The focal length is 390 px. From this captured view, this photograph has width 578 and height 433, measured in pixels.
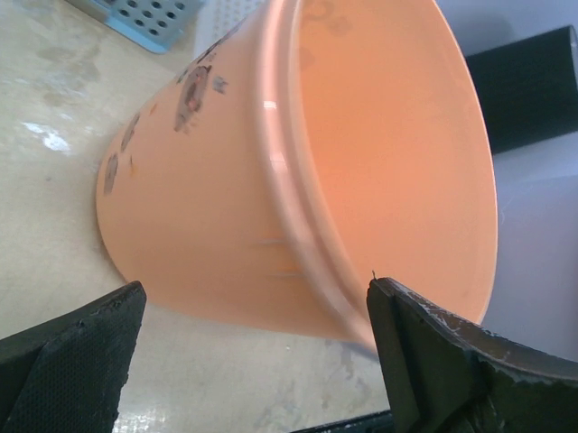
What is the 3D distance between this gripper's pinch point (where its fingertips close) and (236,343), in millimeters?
291

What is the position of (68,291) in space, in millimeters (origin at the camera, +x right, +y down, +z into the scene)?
(-175, 60, 301)

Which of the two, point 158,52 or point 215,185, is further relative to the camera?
point 158,52

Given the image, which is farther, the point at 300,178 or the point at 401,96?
the point at 401,96

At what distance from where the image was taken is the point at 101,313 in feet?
0.35

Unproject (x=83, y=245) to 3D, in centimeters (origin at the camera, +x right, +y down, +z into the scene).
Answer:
(-16.8, 2.4, 31.3)

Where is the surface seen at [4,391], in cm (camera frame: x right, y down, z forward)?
(-5.2, 3.2, 6.9)

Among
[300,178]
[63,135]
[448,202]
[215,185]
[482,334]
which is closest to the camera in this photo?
[482,334]

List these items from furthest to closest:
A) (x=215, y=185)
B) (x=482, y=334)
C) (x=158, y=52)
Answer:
(x=158, y=52) → (x=215, y=185) → (x=482, y=334)

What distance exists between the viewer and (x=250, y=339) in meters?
0.43

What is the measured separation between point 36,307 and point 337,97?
28.6cm

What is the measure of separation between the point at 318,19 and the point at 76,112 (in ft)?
0.69

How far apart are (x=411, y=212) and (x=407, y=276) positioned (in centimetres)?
5.4

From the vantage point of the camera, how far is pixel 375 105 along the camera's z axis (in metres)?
0.31

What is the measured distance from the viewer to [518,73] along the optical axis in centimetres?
67.5

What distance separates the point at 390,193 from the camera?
1.037 ft

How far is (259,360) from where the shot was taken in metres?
0.43

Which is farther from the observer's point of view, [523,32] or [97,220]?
[523,32]

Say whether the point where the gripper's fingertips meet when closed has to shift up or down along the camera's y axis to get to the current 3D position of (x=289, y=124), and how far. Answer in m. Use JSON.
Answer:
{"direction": "up", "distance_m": 0.061}

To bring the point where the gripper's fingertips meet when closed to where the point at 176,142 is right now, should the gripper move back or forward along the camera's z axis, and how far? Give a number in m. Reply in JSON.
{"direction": "forward", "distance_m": 0.049}

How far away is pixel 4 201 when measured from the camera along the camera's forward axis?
278 millimetres

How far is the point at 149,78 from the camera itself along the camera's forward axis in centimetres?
37.5

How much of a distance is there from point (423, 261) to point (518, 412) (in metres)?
0.23

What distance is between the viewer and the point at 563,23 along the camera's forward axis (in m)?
0.77

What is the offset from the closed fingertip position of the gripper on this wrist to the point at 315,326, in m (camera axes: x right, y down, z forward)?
(0.022, 0.021, 0.021)

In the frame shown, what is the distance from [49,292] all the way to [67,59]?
0.19 meters

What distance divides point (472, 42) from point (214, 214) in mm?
865
